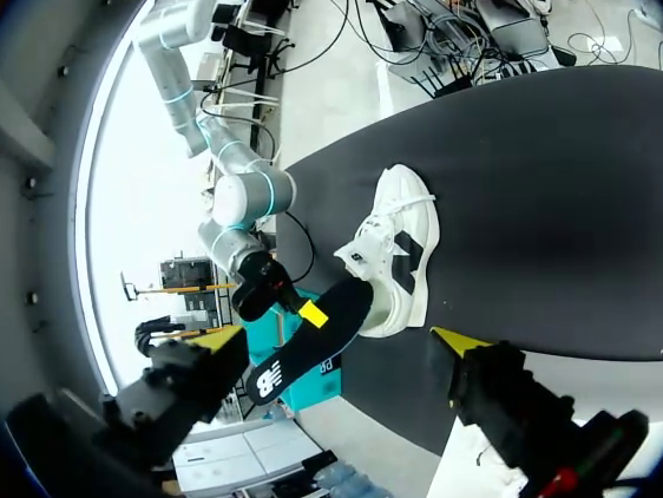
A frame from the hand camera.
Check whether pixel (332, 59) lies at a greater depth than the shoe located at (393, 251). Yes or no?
yes

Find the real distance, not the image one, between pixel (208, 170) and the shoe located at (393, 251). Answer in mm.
3028

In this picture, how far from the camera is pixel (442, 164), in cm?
36.1

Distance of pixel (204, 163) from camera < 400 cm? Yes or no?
yes

